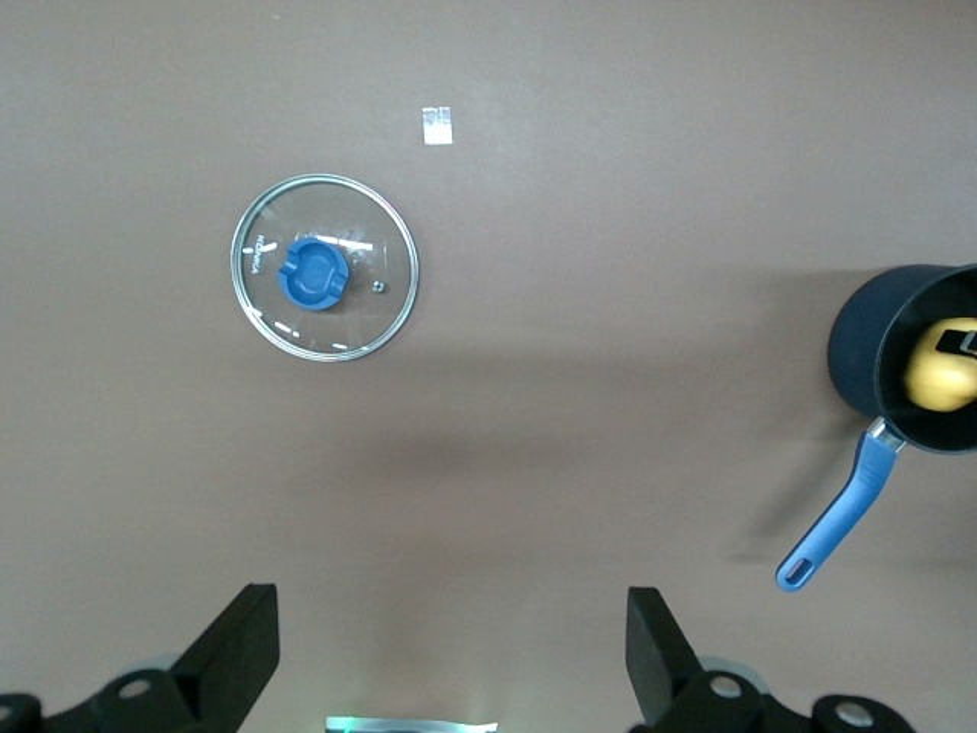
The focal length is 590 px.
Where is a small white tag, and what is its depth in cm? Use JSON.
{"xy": [435, 115], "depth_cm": 51.8}
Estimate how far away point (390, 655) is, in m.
0.659
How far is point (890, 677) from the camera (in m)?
0.685
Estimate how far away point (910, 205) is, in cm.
54.9
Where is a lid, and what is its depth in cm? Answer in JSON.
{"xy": [324, 252], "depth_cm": 50.7}
